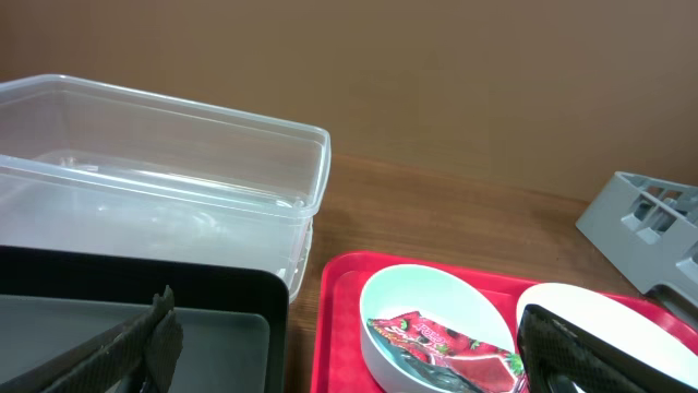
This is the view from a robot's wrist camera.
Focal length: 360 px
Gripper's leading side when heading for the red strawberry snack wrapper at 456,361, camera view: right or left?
right
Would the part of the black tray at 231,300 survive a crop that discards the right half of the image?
yes
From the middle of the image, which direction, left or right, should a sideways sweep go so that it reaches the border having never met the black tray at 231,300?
right
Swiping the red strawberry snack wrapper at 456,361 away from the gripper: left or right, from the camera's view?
right
